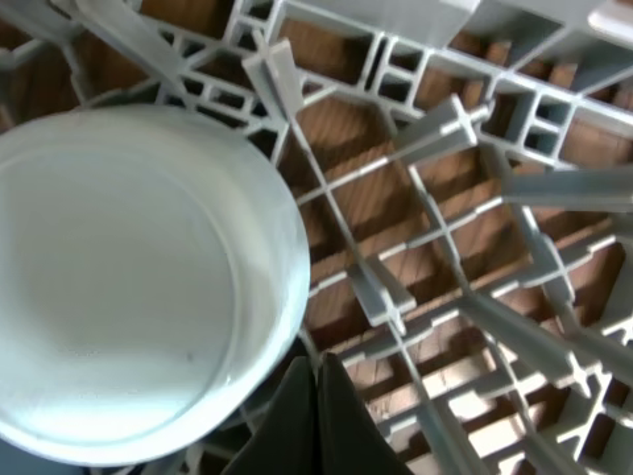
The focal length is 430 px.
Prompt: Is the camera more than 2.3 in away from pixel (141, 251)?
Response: Yes.

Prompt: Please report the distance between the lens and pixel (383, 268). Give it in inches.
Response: 7 in.

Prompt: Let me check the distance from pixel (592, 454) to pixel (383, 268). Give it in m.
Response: 0.14 m.

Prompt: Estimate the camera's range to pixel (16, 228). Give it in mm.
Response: 106 mm.

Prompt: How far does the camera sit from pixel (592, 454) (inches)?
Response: 8 in.

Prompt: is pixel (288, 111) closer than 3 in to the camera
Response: No.

